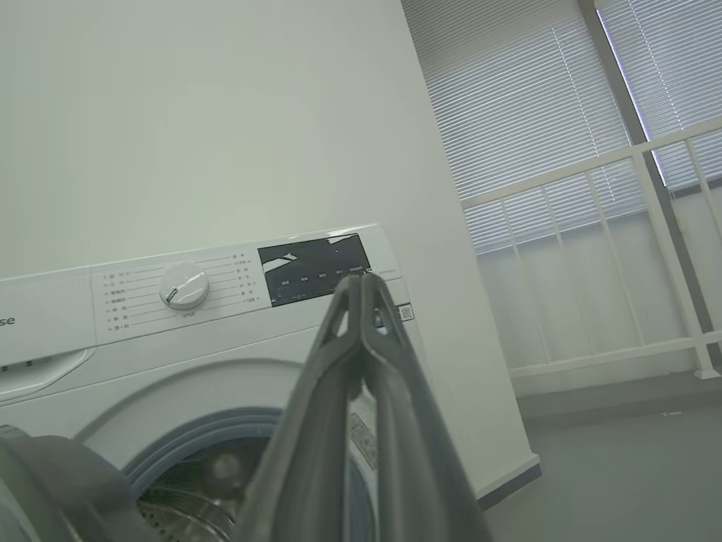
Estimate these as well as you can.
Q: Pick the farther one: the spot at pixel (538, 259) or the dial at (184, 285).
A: The spot at pixel (538, 259).
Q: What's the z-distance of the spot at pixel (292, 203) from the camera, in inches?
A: 38.8 in.
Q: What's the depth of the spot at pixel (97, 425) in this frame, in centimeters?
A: 40.7 cm.
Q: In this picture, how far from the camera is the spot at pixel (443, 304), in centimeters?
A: 123.8 cm.
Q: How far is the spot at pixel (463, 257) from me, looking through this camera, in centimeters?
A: 129.8 cm.
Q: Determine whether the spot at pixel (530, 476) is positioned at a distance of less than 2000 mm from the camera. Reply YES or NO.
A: YES.
